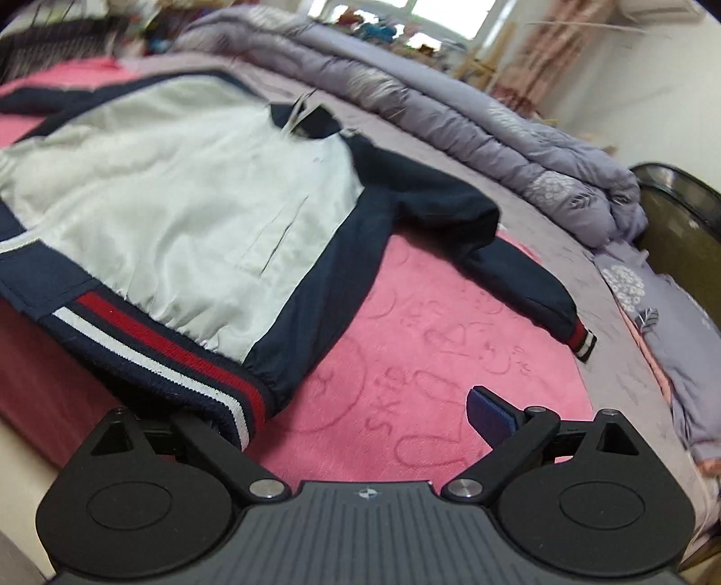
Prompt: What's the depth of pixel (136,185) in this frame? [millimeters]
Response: 225 millimeters.

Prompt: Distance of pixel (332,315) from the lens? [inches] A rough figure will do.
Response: The depth is 9 inches.

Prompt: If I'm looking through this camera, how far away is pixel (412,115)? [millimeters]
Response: 879 millimeters from the camera.

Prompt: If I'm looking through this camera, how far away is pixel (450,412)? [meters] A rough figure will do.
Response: I'd estimate 0.22 meters.

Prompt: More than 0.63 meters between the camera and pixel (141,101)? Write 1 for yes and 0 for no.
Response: 0

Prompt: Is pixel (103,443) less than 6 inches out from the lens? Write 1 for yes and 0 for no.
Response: 1

